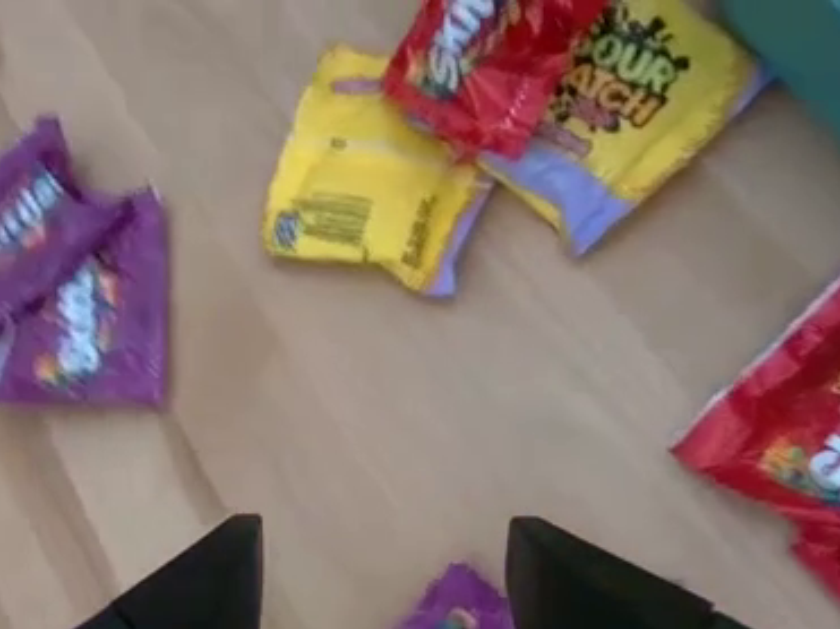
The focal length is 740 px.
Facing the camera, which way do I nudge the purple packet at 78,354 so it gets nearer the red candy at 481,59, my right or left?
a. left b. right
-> a
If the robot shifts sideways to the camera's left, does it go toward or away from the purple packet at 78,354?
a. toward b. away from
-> a
